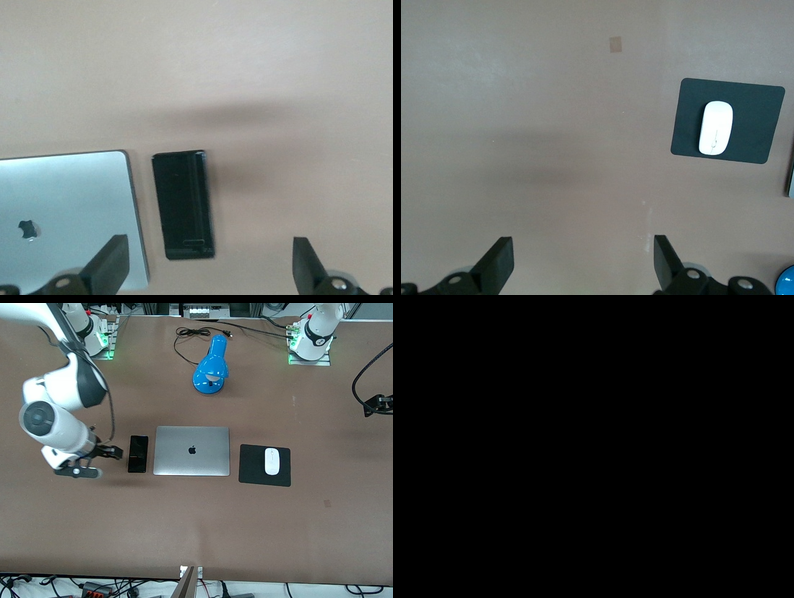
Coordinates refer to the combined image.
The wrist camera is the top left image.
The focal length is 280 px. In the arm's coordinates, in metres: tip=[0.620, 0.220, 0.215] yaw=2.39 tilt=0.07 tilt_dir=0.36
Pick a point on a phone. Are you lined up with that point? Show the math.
Phone: at (183, 203)
Spot straight below the gripper: (227, 157)
Error right in the image ≈ -0.061 m
Error up in the image ≈ -0.064 m
Image right, in the arm's axes = (cos(yaw), sin(yaw)) = (cos(2.39), sin(2.39)) = (-0.731, 0.683)
Image up, in the arm's axes = (-sin(yaw), cos(yaw)) = (-0.683, -0.731)
Move = error right × image right + error up × image up = -0.061 × (-0.731, 0.683) + (-0.064) × (-0.683, -0.731) = (0.088, 0.005) m
Target = tip + move = (0.620, 0.220) + (0.088, 0.005) = (0.708, 0.225) m
Length of the move = √(0.088² + 0.005²) = 0.088 m
Lined up (within 0.02 m)? 0.088 ≥ 0.02, so no
